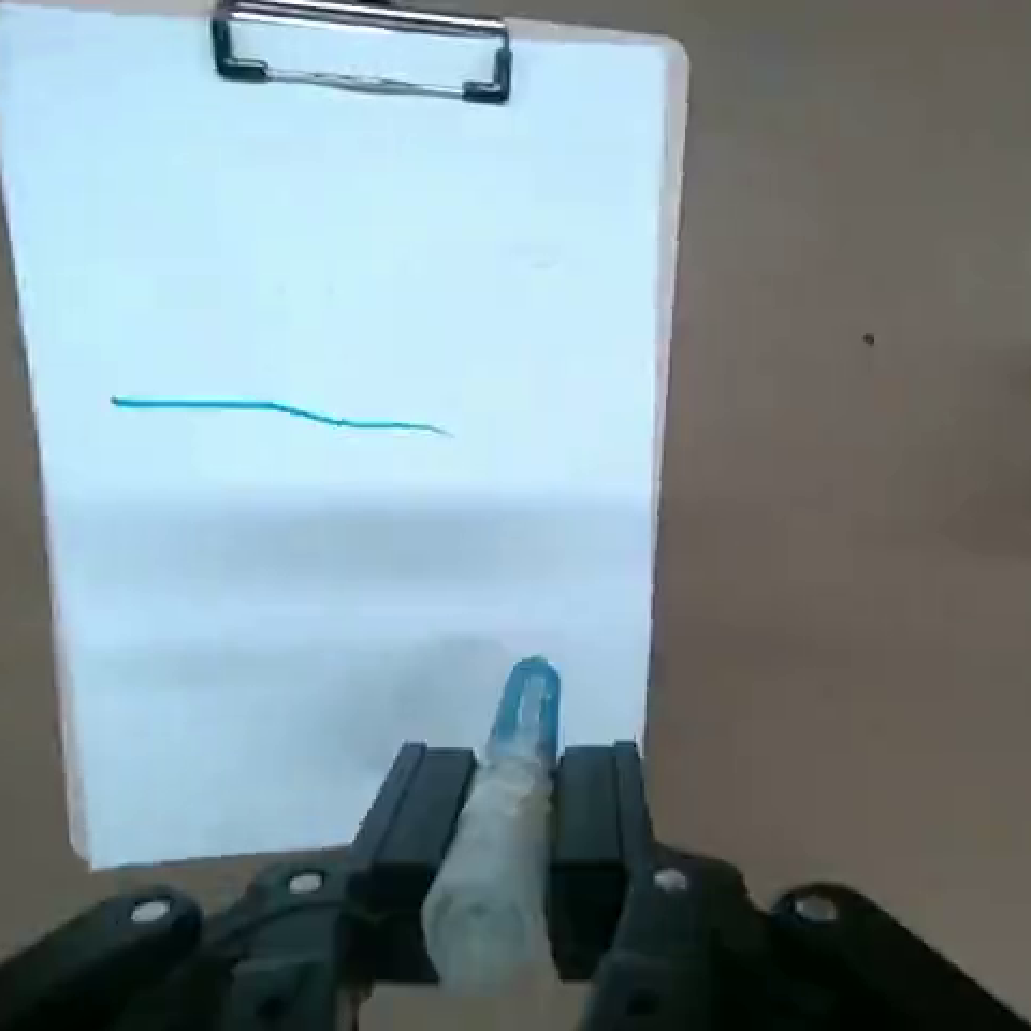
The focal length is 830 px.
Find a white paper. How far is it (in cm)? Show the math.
Pixel: (286, 260)
Opposite edges: (37, 434), (662, 434)
Size in pixels = 662 - 37 = 625 px
Physical size ≈ 22.0 cm
Distance = focal length · physical size / size in pixels = 830 · 22.0 / 625 = 29.2 cm
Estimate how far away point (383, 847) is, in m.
0.111
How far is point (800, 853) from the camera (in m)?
0.377
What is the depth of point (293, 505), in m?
0.300
